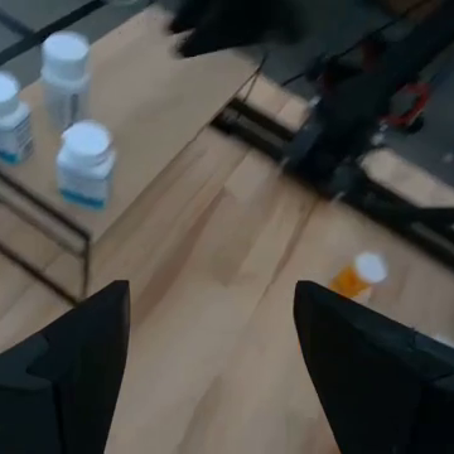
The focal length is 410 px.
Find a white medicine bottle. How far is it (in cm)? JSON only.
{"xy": [66, 46], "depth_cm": 39.8}
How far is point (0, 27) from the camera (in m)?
2.053
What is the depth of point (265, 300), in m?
0.576
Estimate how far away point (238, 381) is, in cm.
51.1
